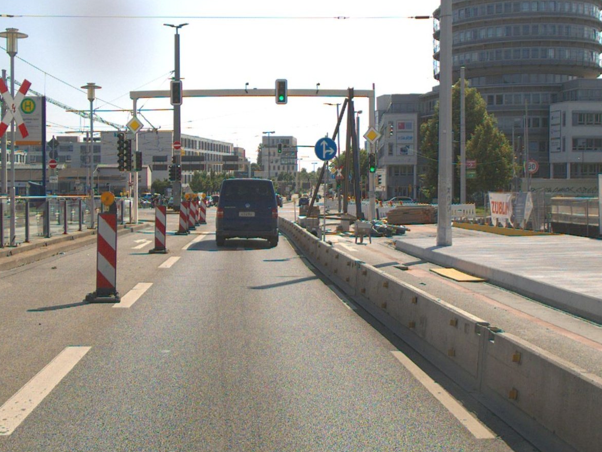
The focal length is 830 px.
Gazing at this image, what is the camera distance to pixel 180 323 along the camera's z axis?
9.84 metres

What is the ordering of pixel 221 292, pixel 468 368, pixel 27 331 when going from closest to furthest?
1. pixel 468 368
2. pixel 27 331
3. pixel 221 292

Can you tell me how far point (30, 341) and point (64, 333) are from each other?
0.50m

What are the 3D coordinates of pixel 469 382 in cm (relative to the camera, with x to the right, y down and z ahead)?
(132, 117, 666)

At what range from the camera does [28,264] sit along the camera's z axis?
17.0 meters

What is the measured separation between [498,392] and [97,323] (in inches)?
199

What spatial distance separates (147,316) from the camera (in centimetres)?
1013

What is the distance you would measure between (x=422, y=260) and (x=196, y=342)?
13.1m

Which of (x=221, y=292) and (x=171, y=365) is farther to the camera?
(x=221, y=292)

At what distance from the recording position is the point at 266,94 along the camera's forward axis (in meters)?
36.9

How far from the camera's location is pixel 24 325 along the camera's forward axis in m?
9.29

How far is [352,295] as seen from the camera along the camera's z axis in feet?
41.2

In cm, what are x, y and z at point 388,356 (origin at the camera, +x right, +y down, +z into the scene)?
(82, 117, 794)

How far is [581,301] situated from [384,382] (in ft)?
19.4

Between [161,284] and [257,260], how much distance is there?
5.53m

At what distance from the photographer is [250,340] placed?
8563 millimetres

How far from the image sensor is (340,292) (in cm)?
1302

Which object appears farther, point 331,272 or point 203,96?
point 203,96

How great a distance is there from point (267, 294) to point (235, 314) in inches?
85.9

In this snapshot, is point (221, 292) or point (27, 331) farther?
point (221, 292)

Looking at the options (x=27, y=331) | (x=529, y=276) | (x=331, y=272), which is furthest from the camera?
(x=331, y=272)

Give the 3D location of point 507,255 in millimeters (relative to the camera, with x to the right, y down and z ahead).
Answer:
(4487, 600, 18378)

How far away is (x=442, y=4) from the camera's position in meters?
22.1
